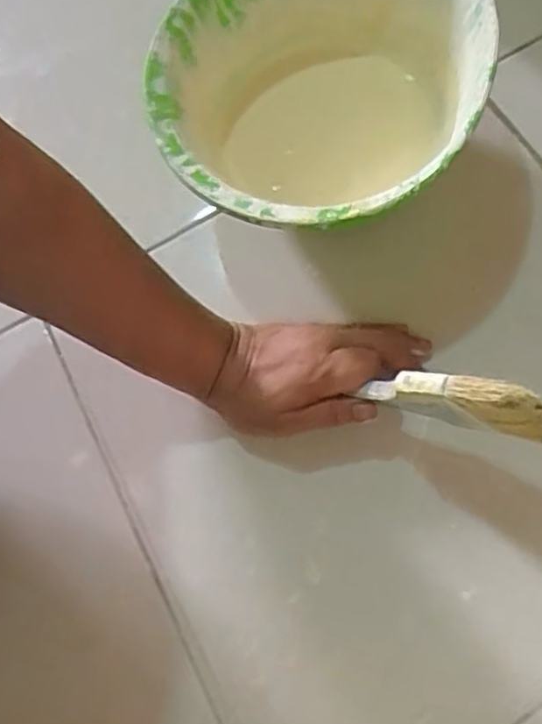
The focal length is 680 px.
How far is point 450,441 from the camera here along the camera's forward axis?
18.68 inches

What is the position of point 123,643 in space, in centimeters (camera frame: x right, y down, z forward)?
(-9.2, 17.6, 48.0)

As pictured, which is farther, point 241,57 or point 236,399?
point 241,57

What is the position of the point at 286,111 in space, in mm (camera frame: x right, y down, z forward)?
(14, -221, 579)

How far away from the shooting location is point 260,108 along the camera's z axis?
0.583 metres

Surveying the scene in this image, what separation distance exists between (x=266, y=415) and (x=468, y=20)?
1.011 ft

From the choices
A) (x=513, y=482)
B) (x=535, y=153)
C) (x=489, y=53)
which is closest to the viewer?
(x=489, y=53)

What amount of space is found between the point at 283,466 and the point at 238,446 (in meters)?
0.035

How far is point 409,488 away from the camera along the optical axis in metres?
0.469

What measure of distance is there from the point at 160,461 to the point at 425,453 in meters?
0.186

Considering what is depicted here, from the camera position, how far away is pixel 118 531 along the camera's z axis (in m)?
0.496

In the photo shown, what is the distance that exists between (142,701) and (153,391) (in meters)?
0.194

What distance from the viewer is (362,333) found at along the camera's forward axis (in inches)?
18.25

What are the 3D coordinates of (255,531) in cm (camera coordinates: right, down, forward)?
(-0.8, 11.0, 48.1)

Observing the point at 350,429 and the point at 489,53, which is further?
the point at 350,429

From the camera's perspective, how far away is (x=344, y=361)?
1.448 feet

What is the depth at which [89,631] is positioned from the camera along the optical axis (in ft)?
1.592

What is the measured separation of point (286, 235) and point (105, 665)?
0.316 m

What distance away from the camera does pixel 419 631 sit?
17.73 inches

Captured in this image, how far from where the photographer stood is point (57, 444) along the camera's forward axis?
521 mm

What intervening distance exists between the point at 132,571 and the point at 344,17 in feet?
1.430

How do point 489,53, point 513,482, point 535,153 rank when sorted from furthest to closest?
1. point 535,153
2. point 513,482
3. point 489,53

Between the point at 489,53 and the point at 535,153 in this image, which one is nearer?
the point at 489,53
